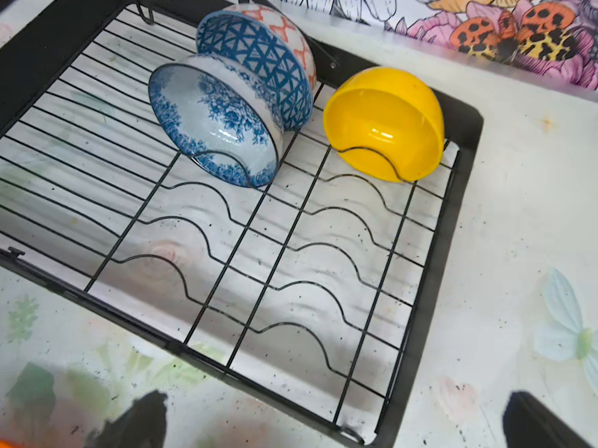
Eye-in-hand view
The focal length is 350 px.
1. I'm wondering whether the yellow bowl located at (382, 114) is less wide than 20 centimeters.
Yes.
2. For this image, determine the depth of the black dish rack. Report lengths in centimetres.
About 31.2 centimeters from the camera.
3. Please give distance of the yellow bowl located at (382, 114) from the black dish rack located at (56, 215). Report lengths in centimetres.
About 30.9 centimeters, straight-line.
